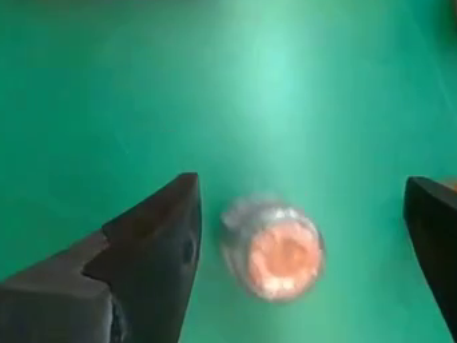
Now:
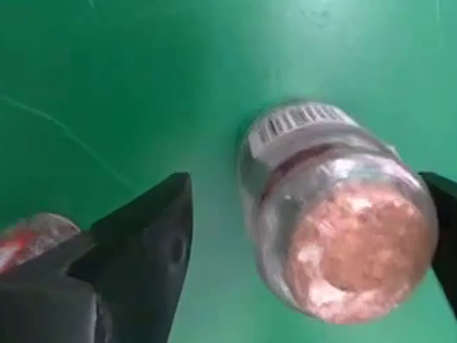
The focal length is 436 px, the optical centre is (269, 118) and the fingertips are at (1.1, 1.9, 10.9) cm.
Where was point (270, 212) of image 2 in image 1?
[239, 248]
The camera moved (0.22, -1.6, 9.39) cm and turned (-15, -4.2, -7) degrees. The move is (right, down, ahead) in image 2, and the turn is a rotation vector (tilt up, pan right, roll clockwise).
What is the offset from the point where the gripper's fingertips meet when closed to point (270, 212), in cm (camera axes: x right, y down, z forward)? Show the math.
In image 1: (239, 248)
Lens distortion: small
With the camera's turn undone = (239, 248) rotated by (15, 4.2, 7) degrees = (264, 128)
Parallax in y = 128 - 212 = -84 px
Pixels from centre = 128 - 118 = 10 px
Depth = (focal length · move down - pixels from centre · move ahead) / parallax = (436 · (-1.6) - 10 · 9.39) / (-84) = (-697.6 - 93.9) / (-84) = -791.5 / (-84) = 9.4 cm
Right of the camera = (x - centre x) · depth / focal length = (270 - 269) · 9.4 / 436 = 0.0 cm
Down from the camera = (y - centre y) · depth / focal length = (212 - 118) · 9.4 / 436 = 2.0 cm
Offset = (right, down, depth) - fingertips = (0.0, 2.0, 9.4) - (1.1, 1.9, 10.9) = (-1.1, 0.1, -1.5) cm
If I closed now, would that point be between the fingertips? yes
